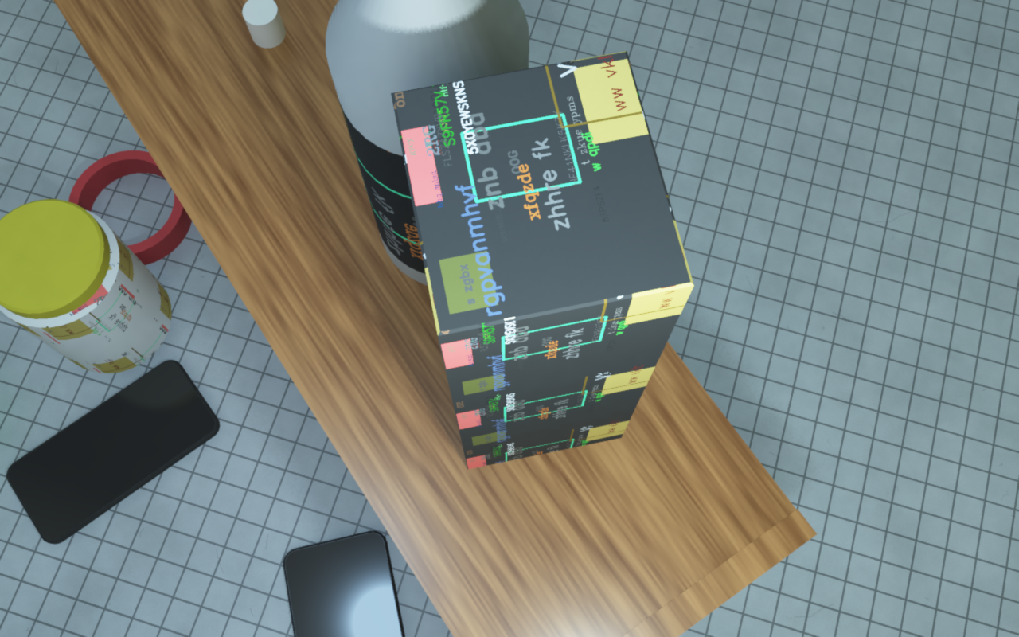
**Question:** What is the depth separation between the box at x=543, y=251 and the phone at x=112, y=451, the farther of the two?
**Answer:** 478 millimetres

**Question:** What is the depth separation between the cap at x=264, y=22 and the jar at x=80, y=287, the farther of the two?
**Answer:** 161 millimetres

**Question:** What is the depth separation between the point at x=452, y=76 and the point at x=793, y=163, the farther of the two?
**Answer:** 517 millimetres

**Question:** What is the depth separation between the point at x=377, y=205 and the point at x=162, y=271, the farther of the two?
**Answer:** 392 millimetres

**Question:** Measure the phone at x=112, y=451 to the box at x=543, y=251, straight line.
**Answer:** 579 millimetres

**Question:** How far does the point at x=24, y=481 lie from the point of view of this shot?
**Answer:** 740 millimetres

